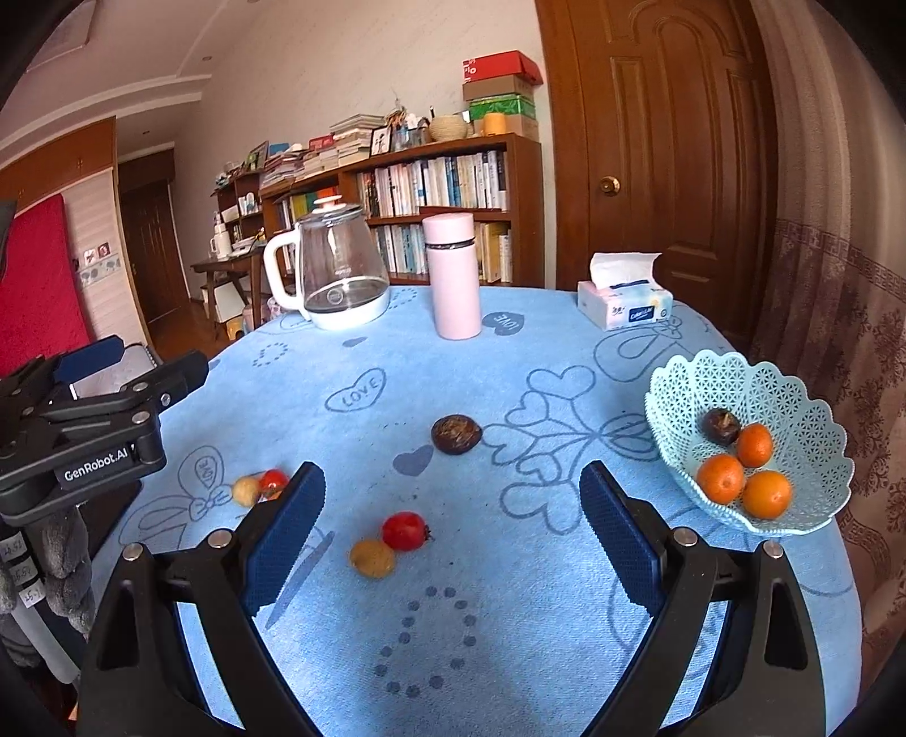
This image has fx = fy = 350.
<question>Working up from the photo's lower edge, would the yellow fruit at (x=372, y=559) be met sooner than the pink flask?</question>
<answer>yes</answer>
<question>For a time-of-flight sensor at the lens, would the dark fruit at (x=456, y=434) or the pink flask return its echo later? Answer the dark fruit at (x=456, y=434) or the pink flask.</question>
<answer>the pink flask</answer>
